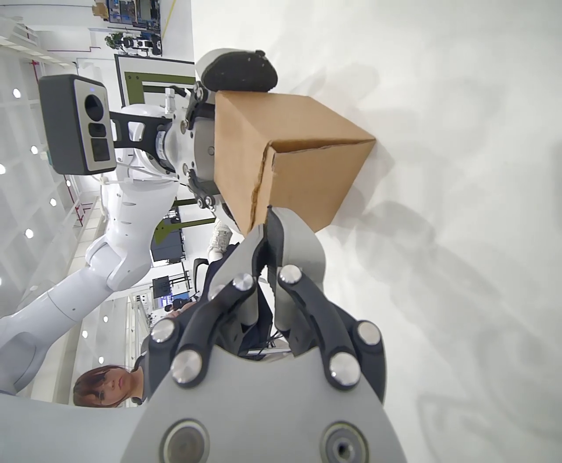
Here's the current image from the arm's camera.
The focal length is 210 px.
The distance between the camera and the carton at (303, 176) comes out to 122 mm.
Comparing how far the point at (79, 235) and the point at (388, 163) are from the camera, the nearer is the point at (388, 163).
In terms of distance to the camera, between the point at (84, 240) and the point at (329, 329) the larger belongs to the point at (84, 240).
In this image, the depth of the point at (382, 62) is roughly 117 mm.
